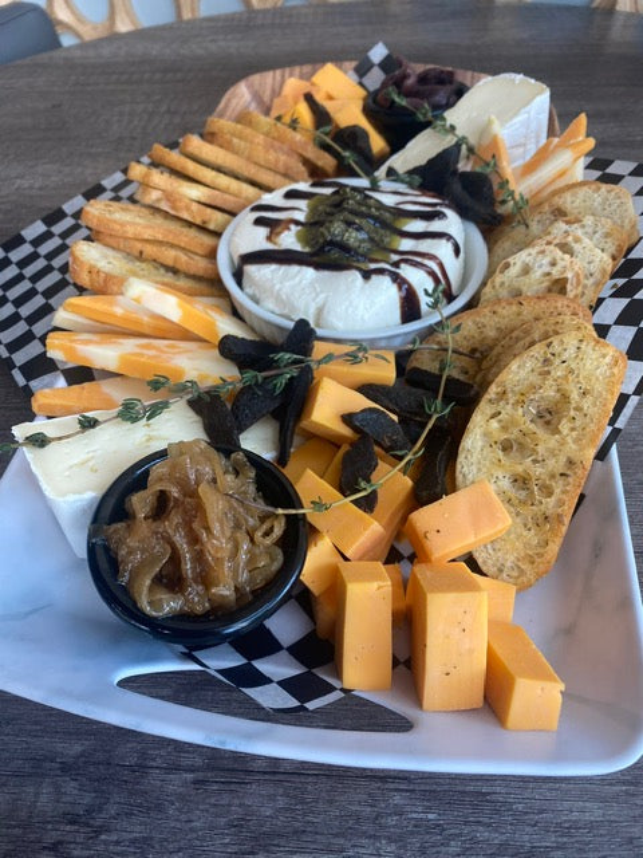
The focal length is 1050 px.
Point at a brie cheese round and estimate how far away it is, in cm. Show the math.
Position in the image: (348, 270)
Opposite edges: (233, 256), (461, 259)
Size in pixels = sqrt((461 - 233)^2 + (259 - 256)^2) = 228 px
Physical size: about 10.3 cm
Depth = focal length * physical size / size in pixels = 1050 * 10.3 / 228 = 47.4 cm
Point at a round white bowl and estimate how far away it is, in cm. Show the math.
Position in the image: (367, 337)
Opposite edges: (236, 304), (474, 294)
Size in pixels = sqrt((474 - 236)^2 + (304 - 294)^2) = 238 px
Physical size: about 10.9 cm
Depth = focal length * physical size / size in pixels = 1050 * 10.9 / 238 = 48.1 cm
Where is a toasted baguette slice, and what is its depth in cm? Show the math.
Position in the image: (539, 447)
Opposite edges: (498, 578), (574, 331)
Size in pixels = sqrt((574 - 498)^2 + (578 - 331)^2) = 258 px
Physical size: about 9.8 cm
Depth = focal length * physical size / size in pixels = 1050 * 9.8 / 258 = 39.9 cm
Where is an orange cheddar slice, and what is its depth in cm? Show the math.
Position in the image: (142, 357)
Opposite edges: (46, 343), (236, 368)
Size in pixels = sqrt((236 - 46)^2 + (368 - 343)^2) = 192 px
Physical size: about 8.0 cm
Depth = focal length * physical size / size in pixels = 1050 * 8.0 / 192 = 43.8 cm
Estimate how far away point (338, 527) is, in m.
0.373
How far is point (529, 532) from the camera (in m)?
0.393
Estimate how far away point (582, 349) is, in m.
0.397
